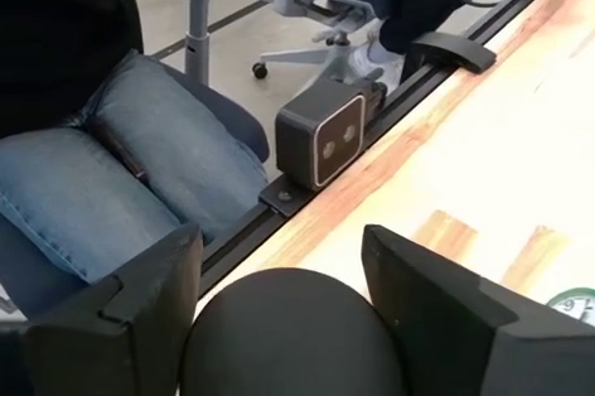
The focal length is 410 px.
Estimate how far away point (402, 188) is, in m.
0.240
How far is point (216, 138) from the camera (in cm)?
64.1
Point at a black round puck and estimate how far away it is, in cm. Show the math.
Pixel: (290, 329)
Endpoints: (192, 332), (387, 332)
Apparent size = 387 − 192 = 195 px
Physical size ≈ 4.0 cm
Distance = focal length × physical size / apparent size = 410 × 4.0 / 195 = 8.4 cm
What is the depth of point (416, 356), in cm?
8.0
